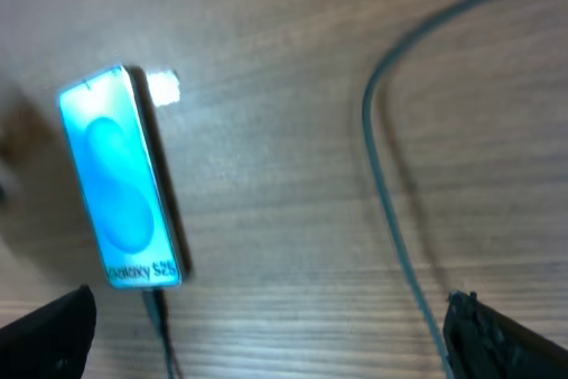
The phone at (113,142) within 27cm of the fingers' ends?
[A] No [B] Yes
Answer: B
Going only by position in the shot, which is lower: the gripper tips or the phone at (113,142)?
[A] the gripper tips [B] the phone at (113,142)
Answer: A
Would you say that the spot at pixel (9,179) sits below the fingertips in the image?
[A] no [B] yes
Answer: A
